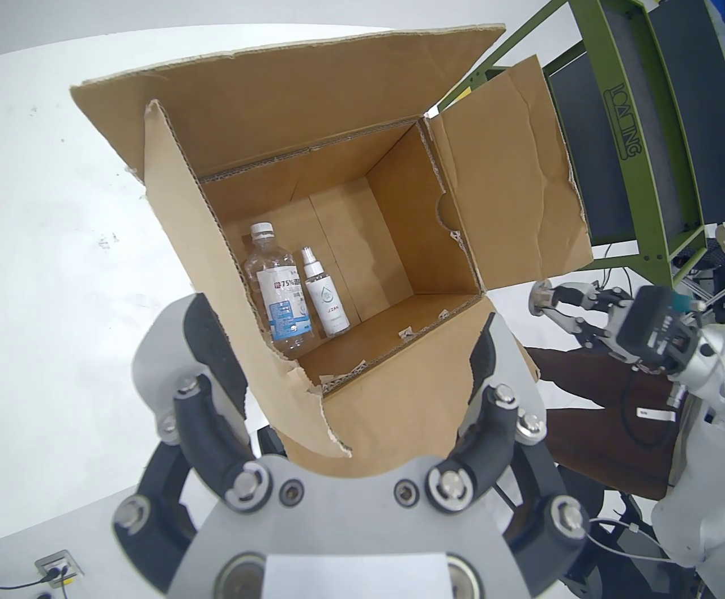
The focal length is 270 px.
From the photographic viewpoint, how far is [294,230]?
0.42m

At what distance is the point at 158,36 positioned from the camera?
0.34m

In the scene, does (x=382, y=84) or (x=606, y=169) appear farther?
(x=606, y=169)

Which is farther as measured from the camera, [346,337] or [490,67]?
[490,67]

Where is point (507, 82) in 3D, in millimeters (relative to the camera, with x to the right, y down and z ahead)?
(159, -226, 263)

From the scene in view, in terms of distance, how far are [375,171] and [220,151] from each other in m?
0.28

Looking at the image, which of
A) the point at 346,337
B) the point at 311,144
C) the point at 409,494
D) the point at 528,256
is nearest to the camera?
the point at 409,494

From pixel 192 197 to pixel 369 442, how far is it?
0.824 feet

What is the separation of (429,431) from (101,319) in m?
0.42

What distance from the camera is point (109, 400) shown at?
1.094 feet

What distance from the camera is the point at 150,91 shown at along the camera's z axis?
0.413 feet

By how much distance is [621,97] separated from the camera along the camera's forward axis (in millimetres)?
520

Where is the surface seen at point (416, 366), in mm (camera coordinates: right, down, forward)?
(71, 71, 302)

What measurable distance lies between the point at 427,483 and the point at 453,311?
0.988 ft

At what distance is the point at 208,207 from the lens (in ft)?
0.43

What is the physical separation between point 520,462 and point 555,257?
0.31 metres

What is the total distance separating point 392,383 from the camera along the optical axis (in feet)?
0.95

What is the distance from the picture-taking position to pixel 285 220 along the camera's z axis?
416 mm

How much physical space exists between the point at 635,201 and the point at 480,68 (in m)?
0.59

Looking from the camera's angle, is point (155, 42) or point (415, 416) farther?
point (155, 42)

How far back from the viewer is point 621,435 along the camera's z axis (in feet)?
2.00

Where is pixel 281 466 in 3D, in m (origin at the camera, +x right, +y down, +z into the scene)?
(-0.017, 0.038, 0.062)

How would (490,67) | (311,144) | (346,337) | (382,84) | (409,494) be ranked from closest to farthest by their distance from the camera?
(409,494) < (382,84) < (311,144) < (346,337) < (490,67)
